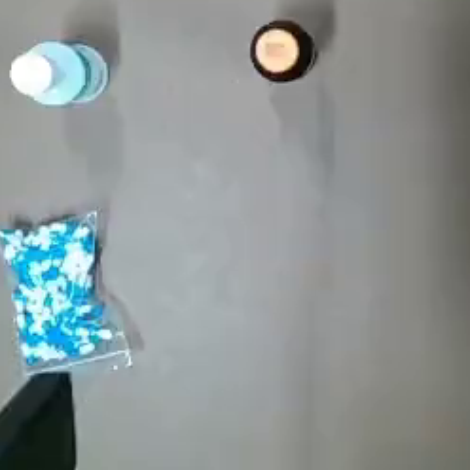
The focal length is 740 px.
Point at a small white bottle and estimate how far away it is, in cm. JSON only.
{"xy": [57, 72], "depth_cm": 51.7}
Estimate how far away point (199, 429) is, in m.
0.63
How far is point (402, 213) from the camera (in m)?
0.60
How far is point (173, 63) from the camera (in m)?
0.60
